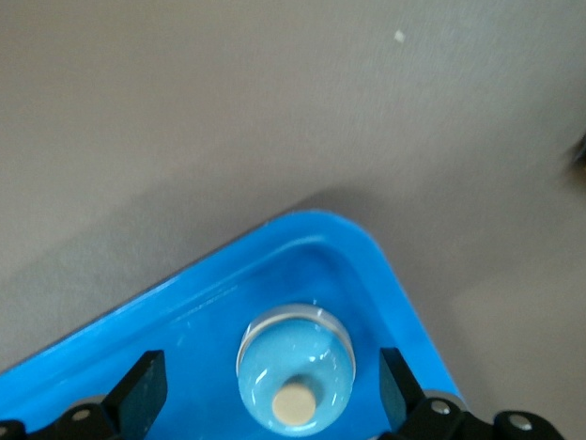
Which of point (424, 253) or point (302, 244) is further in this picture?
point (424, 253)

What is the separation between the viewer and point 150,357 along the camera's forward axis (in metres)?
0.140

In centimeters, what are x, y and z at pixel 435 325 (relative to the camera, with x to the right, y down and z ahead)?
(7.9, 5.9, 20.0)

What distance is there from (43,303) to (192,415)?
108 millimetres

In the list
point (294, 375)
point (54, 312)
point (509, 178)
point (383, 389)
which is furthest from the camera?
point (54, 312)

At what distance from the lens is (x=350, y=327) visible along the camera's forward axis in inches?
7.77

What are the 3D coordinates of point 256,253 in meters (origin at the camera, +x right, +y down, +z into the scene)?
(-0.016, 0.015, 0.163)

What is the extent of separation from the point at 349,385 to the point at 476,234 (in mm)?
102

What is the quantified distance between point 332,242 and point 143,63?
13.0 centimetres

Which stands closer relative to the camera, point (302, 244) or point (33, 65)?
point (302, 244)

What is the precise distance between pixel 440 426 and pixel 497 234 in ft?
0.413

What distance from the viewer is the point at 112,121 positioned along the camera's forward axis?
18.8 cm

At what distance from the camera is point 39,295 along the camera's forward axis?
206 millimetres

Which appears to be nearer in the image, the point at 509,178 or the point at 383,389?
the point at 383,389

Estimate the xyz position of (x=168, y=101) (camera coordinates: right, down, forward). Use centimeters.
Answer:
(-6.3, -6.0, 18.5)

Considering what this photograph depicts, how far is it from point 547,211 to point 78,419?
21.9 centimetres

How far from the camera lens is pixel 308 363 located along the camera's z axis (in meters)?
0.165

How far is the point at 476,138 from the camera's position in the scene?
182 millimetres

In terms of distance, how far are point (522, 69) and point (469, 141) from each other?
42 millimetres

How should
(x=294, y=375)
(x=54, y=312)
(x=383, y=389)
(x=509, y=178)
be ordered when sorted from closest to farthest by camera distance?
1. (x=383, y=389)
2. (x=294, y=375)
3. (x=509, y=178)
4. (x=54, y=312)

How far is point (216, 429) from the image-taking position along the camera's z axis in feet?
0.705

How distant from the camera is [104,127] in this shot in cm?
18.8

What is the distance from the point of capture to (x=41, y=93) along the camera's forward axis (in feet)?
0.612
